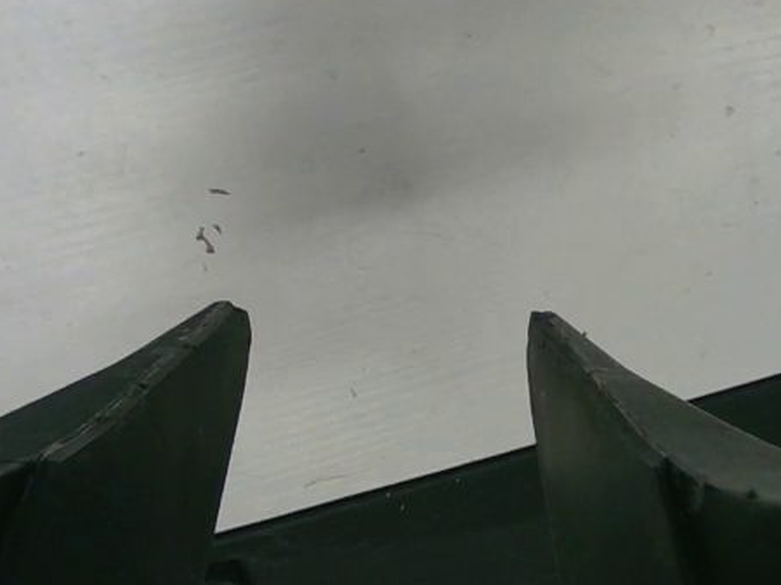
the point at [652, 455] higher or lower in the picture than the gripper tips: lower
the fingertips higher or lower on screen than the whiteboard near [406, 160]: lower
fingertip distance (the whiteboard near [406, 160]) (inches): 3
